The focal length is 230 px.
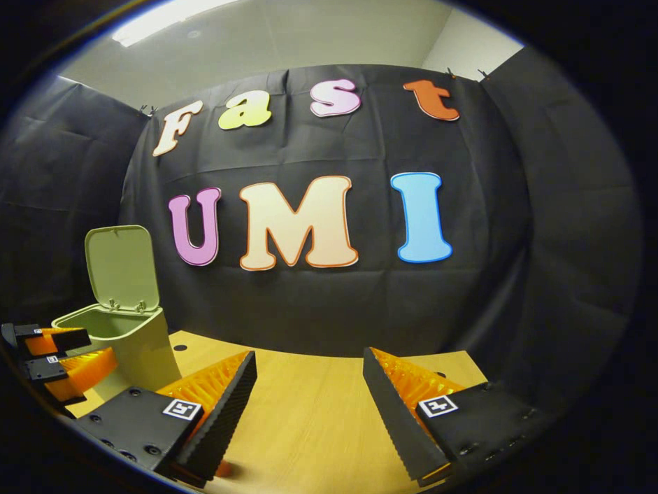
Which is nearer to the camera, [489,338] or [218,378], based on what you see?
[218,378]

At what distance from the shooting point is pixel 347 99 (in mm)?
639

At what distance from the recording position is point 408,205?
600mm

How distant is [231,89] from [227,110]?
17.3 cm

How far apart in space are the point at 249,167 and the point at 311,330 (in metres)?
0.628

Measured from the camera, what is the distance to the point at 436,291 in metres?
0.586

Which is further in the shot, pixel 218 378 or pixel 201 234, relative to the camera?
pixel 201 234

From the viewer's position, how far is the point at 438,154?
1.942 ft

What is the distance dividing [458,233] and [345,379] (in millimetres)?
563

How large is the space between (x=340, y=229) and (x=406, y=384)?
0.553 meters

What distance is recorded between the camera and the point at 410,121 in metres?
0.607

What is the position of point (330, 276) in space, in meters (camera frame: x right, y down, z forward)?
(0.005, 0.096, 0.631)

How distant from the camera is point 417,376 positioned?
100mm

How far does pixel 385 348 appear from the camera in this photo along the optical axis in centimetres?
60.9

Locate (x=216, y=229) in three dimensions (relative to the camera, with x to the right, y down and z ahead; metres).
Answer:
(-0.371, -0.066, 0.673)

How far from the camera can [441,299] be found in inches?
23.01

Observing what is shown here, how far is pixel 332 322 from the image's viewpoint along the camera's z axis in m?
0.631

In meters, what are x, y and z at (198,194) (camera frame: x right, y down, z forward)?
(-0.461, -0.219, 0.684)

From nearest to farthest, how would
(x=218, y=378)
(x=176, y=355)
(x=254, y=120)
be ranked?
(x=218, y=378) < (x=176, y=355) < (x=254, y=120)

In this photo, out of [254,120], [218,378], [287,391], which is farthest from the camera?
[254,120]

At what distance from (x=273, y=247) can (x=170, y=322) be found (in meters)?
0.610

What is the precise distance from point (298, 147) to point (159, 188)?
0.630 m
